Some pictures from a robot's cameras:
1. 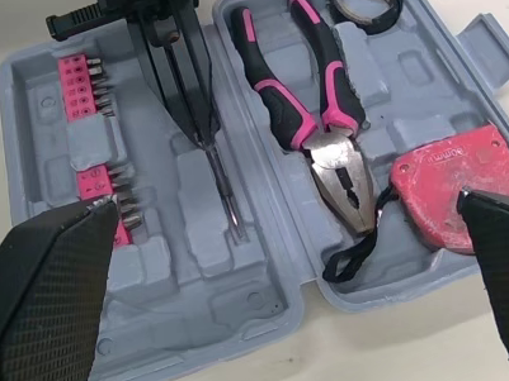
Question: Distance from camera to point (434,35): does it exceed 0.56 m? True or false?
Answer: false

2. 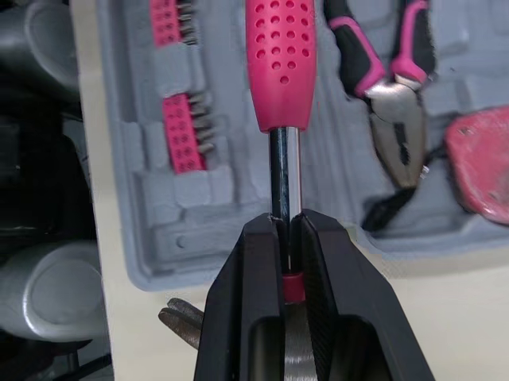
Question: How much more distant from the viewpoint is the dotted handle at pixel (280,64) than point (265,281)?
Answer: 0.031 m

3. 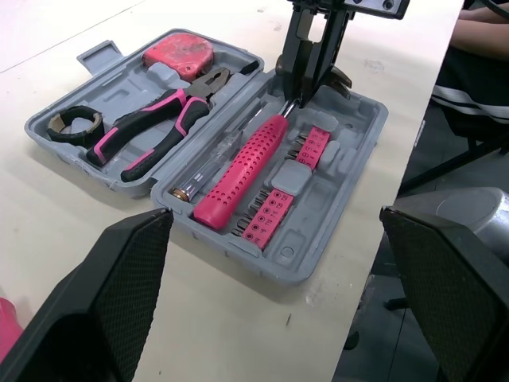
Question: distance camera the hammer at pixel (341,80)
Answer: 0.272 m

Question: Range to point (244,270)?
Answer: 0.201 m

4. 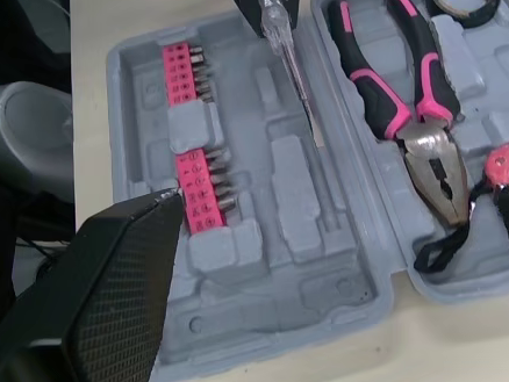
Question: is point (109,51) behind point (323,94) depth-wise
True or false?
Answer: true

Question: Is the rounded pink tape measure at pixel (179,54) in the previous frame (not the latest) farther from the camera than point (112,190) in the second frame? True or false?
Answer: true

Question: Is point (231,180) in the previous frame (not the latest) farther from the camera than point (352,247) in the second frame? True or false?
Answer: true

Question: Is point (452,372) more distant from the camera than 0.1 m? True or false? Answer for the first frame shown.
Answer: true

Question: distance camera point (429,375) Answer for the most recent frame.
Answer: 0.192 m

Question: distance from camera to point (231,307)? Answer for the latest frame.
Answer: 0.218 m

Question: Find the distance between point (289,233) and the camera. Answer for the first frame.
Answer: 0.234 m

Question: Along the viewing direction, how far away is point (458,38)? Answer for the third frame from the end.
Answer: 0.161 m

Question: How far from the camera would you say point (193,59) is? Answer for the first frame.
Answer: 0.240 m

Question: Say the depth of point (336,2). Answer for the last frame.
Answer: 0.267 m

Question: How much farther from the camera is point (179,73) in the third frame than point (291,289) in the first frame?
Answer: 0.081 m

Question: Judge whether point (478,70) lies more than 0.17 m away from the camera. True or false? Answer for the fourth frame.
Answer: true

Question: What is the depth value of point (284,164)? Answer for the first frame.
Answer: 0.245 m

